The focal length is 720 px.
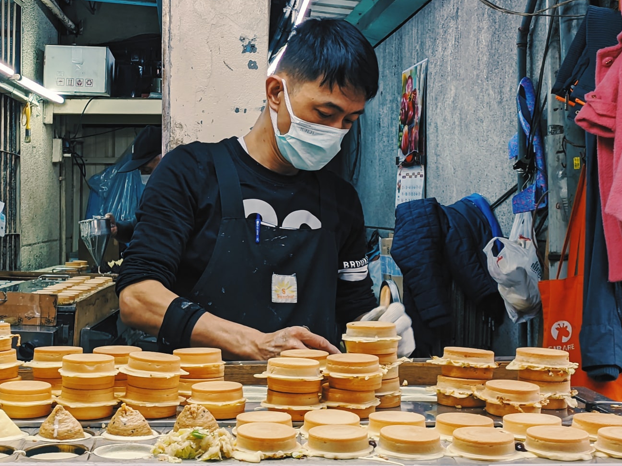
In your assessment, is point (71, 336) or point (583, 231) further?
point (71, 336)

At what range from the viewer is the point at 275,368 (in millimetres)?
2041

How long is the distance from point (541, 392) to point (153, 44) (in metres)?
9.57

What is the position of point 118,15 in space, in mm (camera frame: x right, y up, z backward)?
(-3204, 3645, -11656)

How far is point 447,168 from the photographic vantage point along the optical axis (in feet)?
22.3

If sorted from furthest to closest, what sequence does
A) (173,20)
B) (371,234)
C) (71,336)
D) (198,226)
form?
1. (371,234)
2. (71,336)
3. (173,20)
4. (198,226)

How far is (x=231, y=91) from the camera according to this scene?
12.8 feet

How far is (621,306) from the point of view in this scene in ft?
12.0

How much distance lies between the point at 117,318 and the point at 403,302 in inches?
161

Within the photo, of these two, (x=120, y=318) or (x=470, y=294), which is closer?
(x=120, y=318)

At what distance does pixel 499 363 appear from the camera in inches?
96.6

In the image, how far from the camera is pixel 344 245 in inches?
121

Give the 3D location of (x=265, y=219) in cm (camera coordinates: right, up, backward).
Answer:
(-18, 5, -288)

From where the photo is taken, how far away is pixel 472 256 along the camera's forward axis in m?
5.17

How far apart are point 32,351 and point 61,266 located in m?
4.10

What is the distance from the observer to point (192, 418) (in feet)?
5.67

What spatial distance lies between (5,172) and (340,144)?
6382 mm

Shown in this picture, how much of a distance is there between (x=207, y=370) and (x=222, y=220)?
85 centimetres

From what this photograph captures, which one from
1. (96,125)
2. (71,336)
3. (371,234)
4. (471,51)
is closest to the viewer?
(71,336)

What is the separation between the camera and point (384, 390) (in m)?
2.14

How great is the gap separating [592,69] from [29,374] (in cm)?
307

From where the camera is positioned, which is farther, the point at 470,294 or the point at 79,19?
the point at 79,19

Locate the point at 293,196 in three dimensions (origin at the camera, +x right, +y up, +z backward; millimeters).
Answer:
(-74, 150, -2950)
